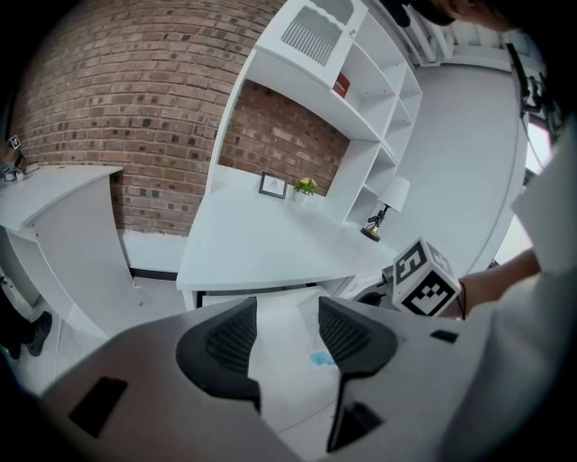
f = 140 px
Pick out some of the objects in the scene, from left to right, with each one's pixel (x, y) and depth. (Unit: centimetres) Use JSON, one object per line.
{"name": "white side desk", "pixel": [238, 239], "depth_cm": 27.1}
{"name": "small picture frame", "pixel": [270, 184], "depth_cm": 70.1}
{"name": "potted yellow flower plant", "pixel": [306, 188], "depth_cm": 73.3}
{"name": "table lamp", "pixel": [394, 197], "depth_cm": 61.3}

